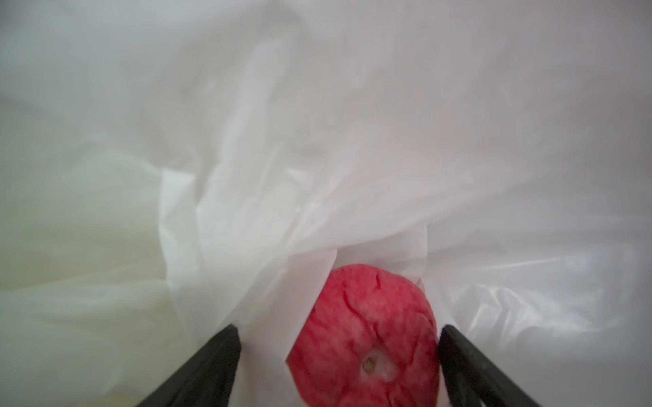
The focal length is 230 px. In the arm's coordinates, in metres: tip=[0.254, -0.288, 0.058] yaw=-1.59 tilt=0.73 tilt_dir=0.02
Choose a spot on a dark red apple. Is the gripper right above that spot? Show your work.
Dark red apple: at (363, 359)
Spot straight below the gripper: (333, 335)
Error right in the image ~ 0.012 m
Error up in the image ~ -0.006 m
Image right, in the arm's axes = (cos(yaw), sin(yaw)) = (cos(-1.59), sin(-1.59)) = (-0.019, -1.000)
Image up, in the arm's axes = (-sin(yaw), cos(yaw)) = (1.000, -0.019)
Move = error right * image right + error up * image up = 0.012 * (-0.019, -1.000) + (-0.006) * (1.000, -0.019) = (-0.006, -0.012) m
Goal = tip + move = (0.254, -0.288) + (-0.006, -0.012) = (0.248, -0.300) m
Distance to move = sqrt((-0.006)**2 + (-0.012)**2) = 0.013 m
Lined up (within 0.02 m)? 0.013 < 0.02, so yes
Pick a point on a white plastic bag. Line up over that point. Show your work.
White plastic bag: at (429, 140)
Spot straight below the gripper: (333, 335)
Error right in the image ~ 0.066 m
Error up in the image ~ 0.107 m
Image right, in the arm's axes = (cos(yaw), sin(yaw)) = (cos(-1.59), sin(-1.59)) = (-0.019, -1.000)
Image up, in the arm's axes = (-sin(yaw), cos(yaw)) = (1.000, -0.019)
Move = error right * image right + error up * image up = 0.066 * (-0.019, -1.000) + 0.107 * (1.000, -0.019) = (0.106, -0.068) m
Goal = tip + move = (0.254, -0.288) + (0.106, -0.068) = (0.360, -0.356) m
Distance to move = sqrt(0.106**2 + (-0.068)**2) = 0.126 m
Lined up before moving (within 0.02 m)? 0.126 >= 0.02, so no
